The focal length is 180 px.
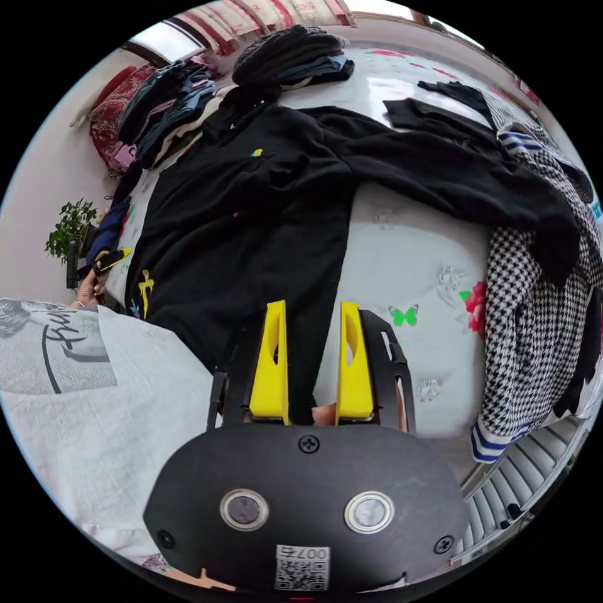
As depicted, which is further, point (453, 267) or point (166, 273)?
point (166, 273)

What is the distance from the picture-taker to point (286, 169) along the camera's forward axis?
19.2 cm

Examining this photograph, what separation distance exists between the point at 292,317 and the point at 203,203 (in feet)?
0.83

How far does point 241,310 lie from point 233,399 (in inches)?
6.66

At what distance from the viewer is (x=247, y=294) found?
0.22 meters

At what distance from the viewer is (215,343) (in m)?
0.22

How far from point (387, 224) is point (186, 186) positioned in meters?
0.38

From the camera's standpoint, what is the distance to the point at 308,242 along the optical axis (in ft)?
0.69

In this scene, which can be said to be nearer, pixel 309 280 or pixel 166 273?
pixel 309 280

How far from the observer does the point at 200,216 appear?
253 mm

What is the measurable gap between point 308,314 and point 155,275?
347 mm

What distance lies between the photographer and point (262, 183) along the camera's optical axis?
0.19 metres

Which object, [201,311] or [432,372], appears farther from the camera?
[201,311]

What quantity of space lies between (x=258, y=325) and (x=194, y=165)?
48.1 cm

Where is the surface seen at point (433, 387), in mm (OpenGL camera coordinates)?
(158, -96, -164)

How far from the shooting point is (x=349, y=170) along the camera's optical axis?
0.17 m

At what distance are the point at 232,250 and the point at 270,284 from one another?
0.308ft

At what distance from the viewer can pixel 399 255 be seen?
19.0cm

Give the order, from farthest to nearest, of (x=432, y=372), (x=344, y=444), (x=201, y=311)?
(x=201, y=311) → (x=432, y=372) → (x=344, y=444)

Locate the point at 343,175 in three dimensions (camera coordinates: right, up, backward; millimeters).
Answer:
(50, 159, -176)

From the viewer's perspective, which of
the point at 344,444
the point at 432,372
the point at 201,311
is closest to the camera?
the point at 344,444

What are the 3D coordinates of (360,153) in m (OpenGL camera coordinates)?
(0.082, 0.211, -0.180)

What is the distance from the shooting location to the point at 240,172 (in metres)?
0.23
